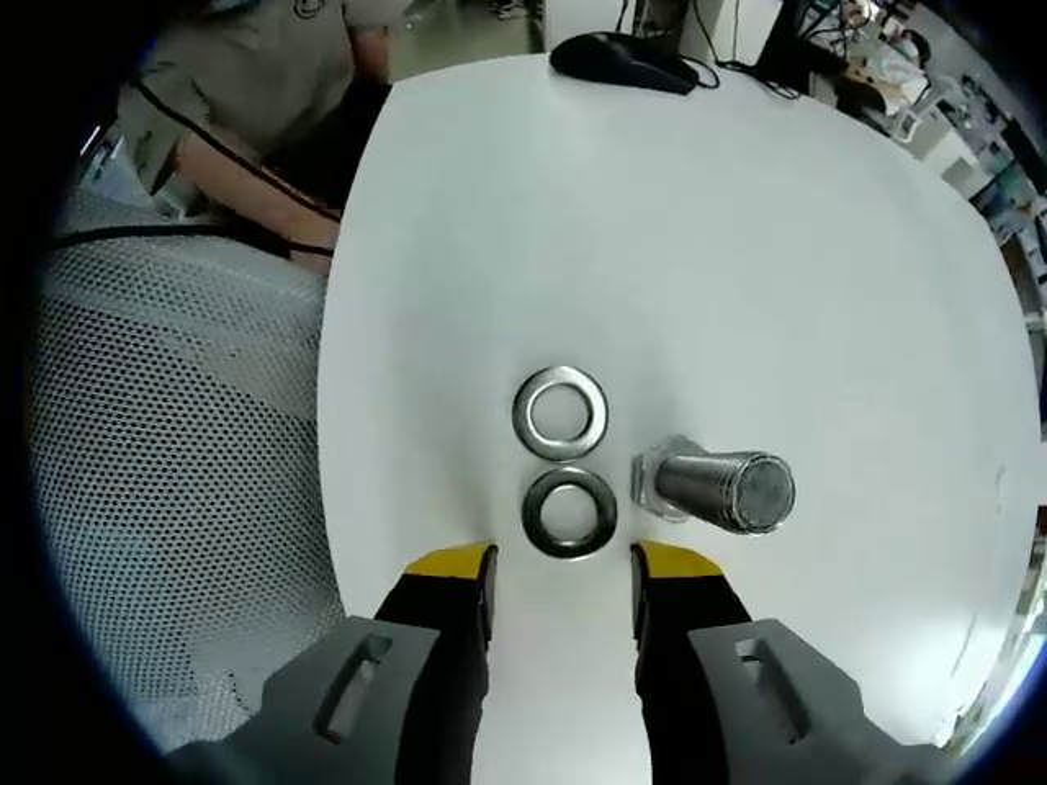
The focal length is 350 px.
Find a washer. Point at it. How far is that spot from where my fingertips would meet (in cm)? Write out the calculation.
Where the fingertips would meet: at (577, 532), depth ≈ 12.8 cm
Washer: at (547, 448), depth ≈ 13.0 cm
Ahead = object depth - fingertip depth = 13.0 - 12.8 = 0.2 cm
Right of the fingertips ≈ -1.2 cm
Down from the fingertips ≈ -3.4 cm
Total distance = √(ahead² + right² + down²) = √(0.2² + (-1.2)² + (-3.4)²) = 3.6 cm
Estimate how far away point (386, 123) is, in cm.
17.8
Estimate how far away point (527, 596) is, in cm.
12.1
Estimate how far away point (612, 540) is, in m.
0.125
